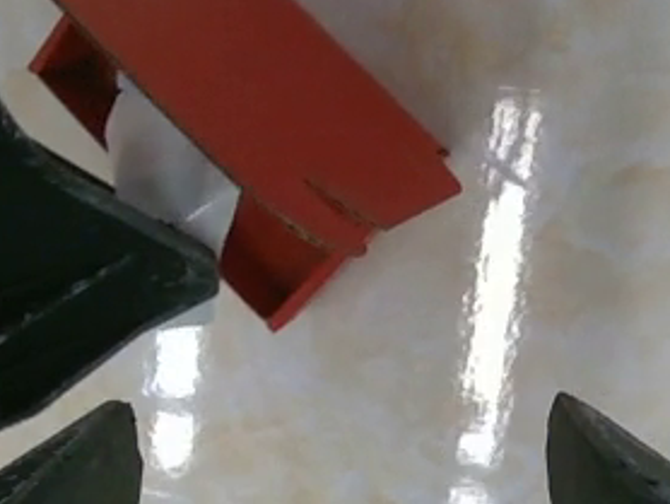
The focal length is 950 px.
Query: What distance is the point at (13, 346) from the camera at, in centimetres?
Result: 21.6
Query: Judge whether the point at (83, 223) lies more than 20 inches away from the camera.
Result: No.
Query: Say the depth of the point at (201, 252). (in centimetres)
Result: 25.1
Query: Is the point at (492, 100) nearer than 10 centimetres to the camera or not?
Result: No.
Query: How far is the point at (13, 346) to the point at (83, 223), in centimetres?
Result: 3.2
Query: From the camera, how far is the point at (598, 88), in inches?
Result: 11.5
